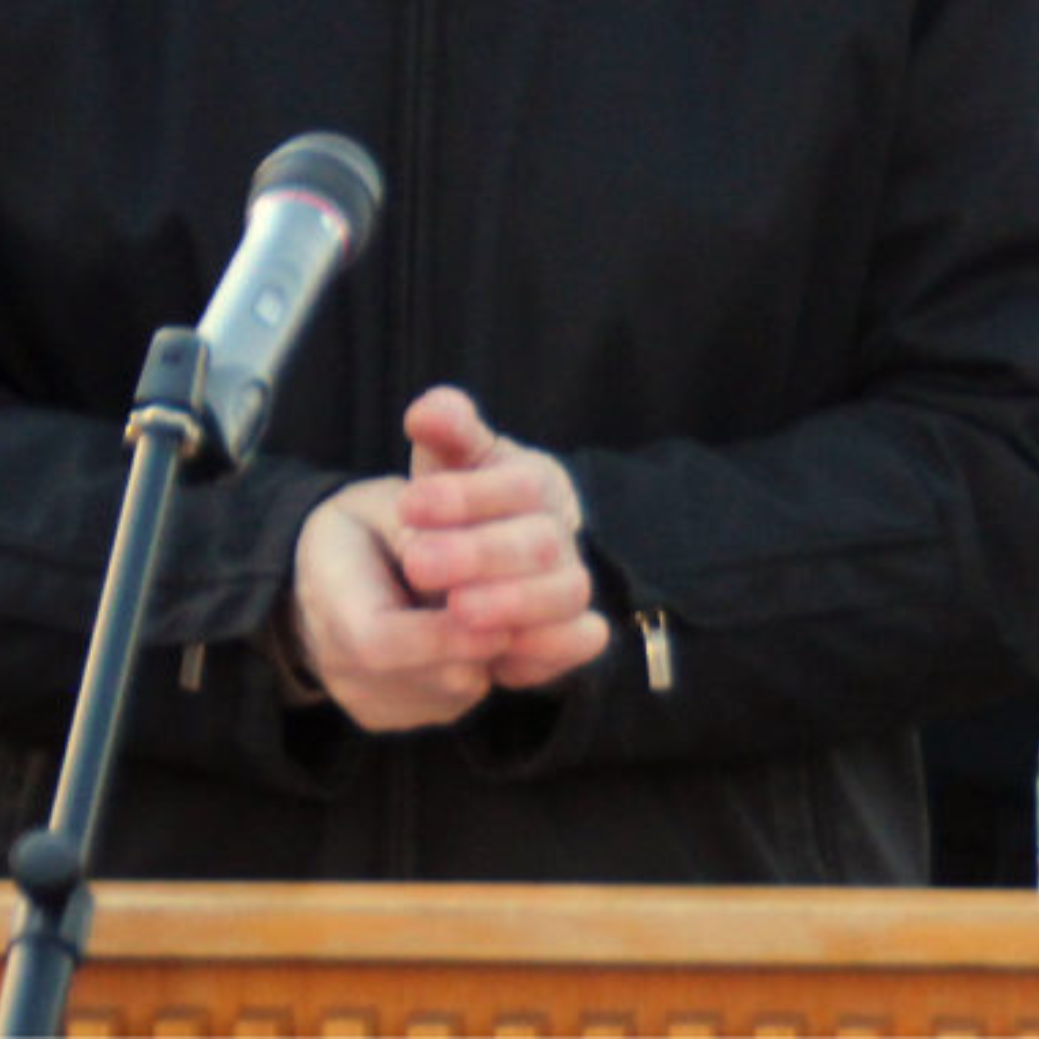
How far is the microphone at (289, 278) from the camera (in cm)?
344.2
